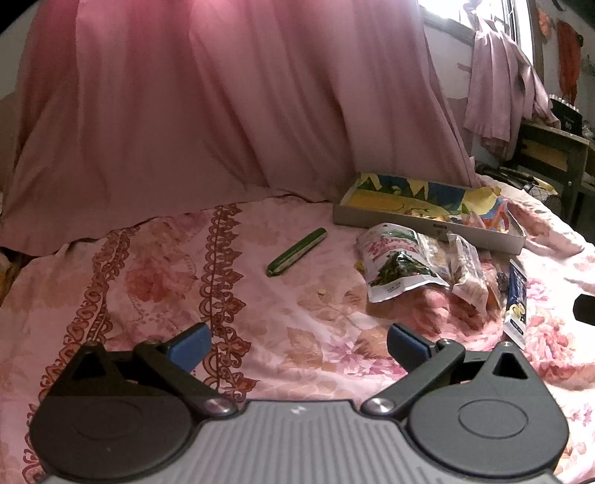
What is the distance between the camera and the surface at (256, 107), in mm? 508 millimetres
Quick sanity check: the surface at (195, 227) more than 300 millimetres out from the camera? yes
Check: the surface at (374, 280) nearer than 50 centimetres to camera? yes
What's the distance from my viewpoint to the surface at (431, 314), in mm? 278 millimetres
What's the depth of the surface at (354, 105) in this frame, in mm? 541 millimetres
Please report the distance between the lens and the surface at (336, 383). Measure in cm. 20.6 centimetres
